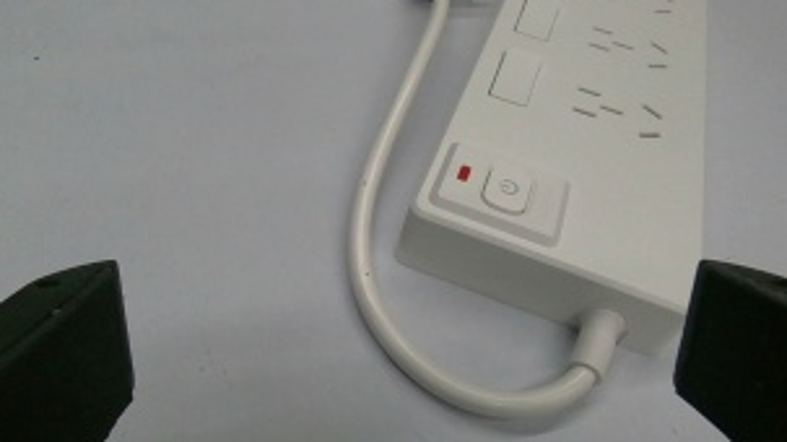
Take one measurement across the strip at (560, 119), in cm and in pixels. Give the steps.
Real size ≈ 8.3 cm
Opposite edges: (469, 87), (701, 170)
Size in the image = √((701 - 469)² + (170 - 87)²) = 246 px
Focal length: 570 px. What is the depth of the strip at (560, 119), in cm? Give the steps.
Depth = focal length × real size / size in the image = 570 × 8.3 / 246 = 19.2 cm
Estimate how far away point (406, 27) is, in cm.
25.8
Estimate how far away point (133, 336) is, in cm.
15.7
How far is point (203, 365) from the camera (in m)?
0.155
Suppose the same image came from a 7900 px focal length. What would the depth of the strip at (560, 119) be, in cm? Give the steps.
Depth = focal length × real size / size in the image = 7900 × 8.3 / 246 = 266.5 cm
